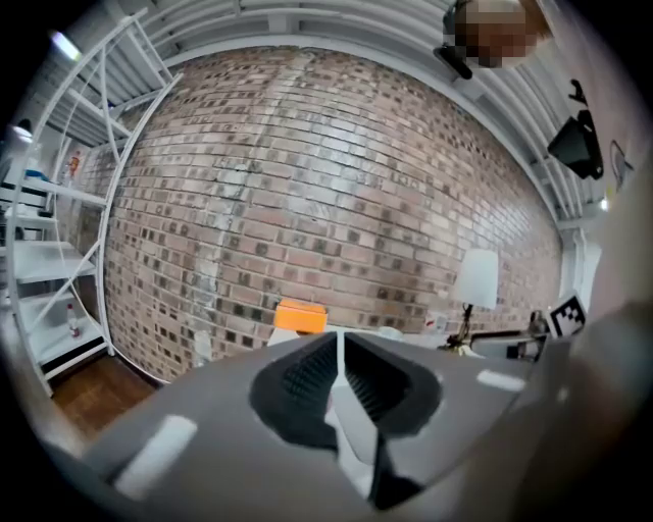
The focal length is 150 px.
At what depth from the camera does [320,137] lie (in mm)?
513

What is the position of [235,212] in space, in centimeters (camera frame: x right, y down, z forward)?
(-32.8, -16.4, 46.9)

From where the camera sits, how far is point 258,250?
1.565ft

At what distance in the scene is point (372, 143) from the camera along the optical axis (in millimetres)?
541

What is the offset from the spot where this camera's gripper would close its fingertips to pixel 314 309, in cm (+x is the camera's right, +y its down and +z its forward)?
(-5.6, 9.8, 34.5)

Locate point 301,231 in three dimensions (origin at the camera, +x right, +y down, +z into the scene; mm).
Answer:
(-95, -93, 497)

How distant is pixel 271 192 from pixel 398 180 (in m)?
0.487

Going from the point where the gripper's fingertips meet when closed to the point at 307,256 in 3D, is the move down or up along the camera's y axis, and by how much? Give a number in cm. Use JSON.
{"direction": "up", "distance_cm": 6.5}

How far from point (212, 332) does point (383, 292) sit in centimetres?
63.7

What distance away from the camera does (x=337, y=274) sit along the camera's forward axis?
20.01 inches

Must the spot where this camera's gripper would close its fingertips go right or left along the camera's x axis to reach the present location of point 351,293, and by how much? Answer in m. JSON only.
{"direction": "right", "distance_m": 0.063}

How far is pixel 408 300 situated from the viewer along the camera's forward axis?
553 mm

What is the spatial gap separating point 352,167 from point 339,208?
17.8cm

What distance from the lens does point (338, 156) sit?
520 millimetres

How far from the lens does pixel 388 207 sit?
0.542m

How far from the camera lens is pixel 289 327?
0.396 m

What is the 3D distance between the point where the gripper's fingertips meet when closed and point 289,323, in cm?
33.4

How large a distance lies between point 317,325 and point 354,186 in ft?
1.590

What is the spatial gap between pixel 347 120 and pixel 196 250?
796 mm

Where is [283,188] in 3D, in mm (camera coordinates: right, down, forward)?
(-164, -250, 491)

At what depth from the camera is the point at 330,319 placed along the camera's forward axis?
499mm

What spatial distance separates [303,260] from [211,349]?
48.8 centimetres
